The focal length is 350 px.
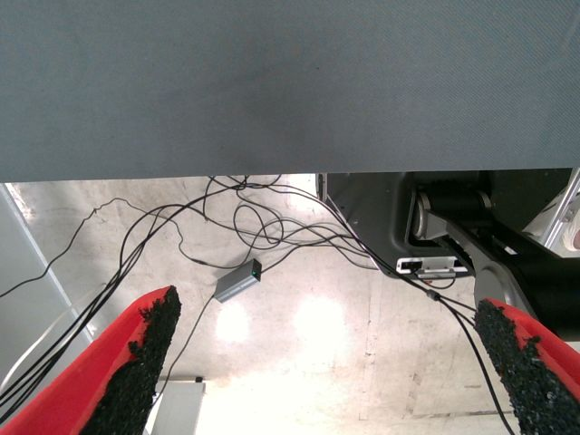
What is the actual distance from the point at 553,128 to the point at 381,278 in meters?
1.346

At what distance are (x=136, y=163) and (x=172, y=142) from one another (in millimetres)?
29

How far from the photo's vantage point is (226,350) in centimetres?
179.7

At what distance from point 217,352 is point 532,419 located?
1901 mm

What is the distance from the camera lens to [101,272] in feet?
4.851

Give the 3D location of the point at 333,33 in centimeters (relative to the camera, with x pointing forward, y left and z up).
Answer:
(17.8, -1.9, 9.6)

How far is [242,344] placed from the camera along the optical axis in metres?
1.771

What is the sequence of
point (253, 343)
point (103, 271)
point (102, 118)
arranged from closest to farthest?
1. point (102, 118)
2. point (103, 271)
3. point (253, 343)

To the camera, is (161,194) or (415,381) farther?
(415,381)

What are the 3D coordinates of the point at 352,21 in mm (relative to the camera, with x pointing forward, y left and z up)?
(175, -28, 100)

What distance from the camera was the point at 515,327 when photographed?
8.2cm

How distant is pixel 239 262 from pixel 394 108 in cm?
130.0

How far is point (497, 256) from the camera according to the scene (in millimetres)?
592

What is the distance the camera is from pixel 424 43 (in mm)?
181

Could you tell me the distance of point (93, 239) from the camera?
138.1 cm

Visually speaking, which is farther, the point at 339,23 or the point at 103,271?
the point at 103,271

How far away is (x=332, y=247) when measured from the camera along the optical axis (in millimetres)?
1402

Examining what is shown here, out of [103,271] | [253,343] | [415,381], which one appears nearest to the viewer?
[103,271]

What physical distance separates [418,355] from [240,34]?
194.2cm

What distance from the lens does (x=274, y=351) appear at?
179.9 cm

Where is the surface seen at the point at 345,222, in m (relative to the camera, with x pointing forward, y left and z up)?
(0.957, -0.134, -0.004)

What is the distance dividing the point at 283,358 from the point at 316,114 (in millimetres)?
1805

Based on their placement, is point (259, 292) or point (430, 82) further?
point (259, 292)
